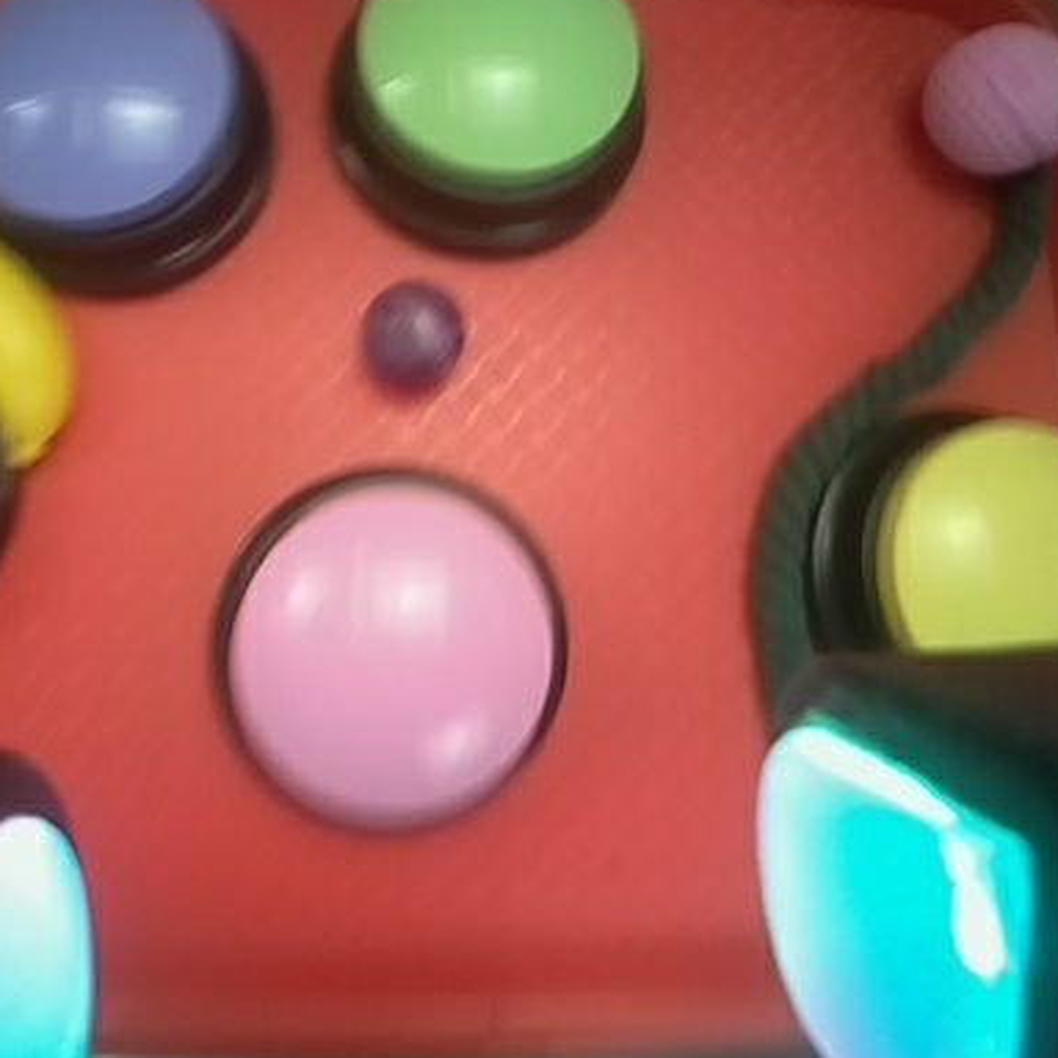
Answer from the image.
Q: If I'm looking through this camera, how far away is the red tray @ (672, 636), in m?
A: 0.238
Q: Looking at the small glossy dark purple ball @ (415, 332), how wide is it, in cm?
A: 2.5
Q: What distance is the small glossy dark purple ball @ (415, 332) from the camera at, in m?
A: 0.226
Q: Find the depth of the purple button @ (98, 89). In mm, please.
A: 220
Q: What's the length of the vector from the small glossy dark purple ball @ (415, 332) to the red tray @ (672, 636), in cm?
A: 10.3
